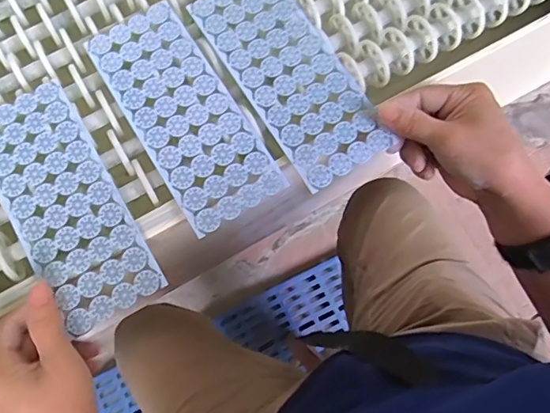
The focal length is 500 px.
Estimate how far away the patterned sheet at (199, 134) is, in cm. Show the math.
Endpoints: (128, 19), (245, 211)
Actual size: about 17.6 cm
Apparent size = sqrt((245 - 128)^2 + (211 - 19)^2) = 225 px
Depth = focal length * actual size / apparent size = 500 * 17.6 / 225 = 39.1 cm
